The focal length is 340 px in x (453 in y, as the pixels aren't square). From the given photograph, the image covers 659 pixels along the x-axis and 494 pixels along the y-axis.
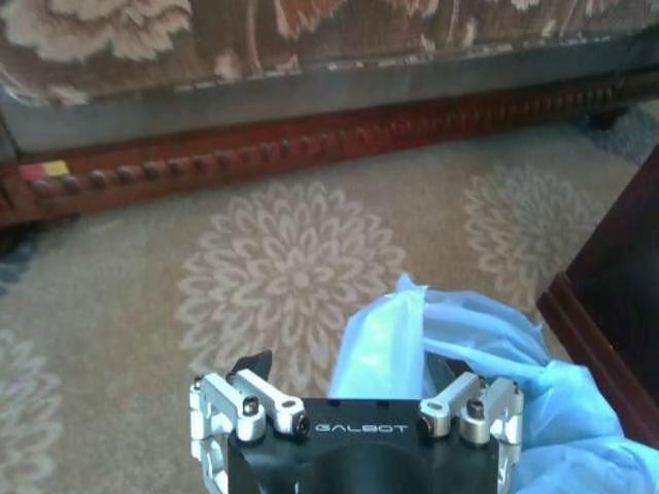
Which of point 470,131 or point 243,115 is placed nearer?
point 243,115

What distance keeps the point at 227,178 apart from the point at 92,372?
12.72 inches

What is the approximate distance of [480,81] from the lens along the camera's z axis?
0.760 metres

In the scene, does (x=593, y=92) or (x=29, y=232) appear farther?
(x=593, y=92)

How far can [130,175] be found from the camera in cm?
56.7

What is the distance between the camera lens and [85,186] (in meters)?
0.549

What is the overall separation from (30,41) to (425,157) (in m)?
0.786

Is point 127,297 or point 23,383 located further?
point 127,297

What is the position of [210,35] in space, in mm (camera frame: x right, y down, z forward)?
(-158, -205, 424)

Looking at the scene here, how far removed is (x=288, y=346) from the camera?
0.571 meters

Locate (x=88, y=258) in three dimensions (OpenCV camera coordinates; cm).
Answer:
(-45.7, 1.1, 61.6)

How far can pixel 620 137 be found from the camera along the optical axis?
108.0 cm

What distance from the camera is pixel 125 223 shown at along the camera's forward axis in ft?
2.187

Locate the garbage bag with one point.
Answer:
[390,334]

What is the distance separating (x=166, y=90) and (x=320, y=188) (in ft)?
1.277

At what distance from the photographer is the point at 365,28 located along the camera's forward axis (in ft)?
1.614

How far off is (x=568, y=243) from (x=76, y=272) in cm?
103.8

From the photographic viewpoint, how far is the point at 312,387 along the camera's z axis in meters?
0.540
